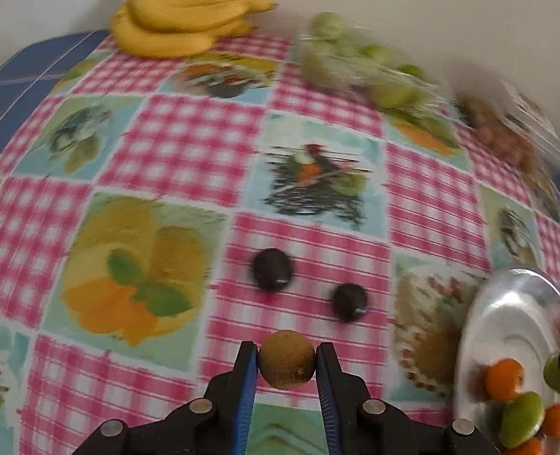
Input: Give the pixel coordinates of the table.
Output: (191, 144)
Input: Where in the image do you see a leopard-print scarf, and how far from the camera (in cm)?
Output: I can't spot any leopard-print scarf.
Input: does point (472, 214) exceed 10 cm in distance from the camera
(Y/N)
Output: Y
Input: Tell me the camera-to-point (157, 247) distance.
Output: 19.3 cm
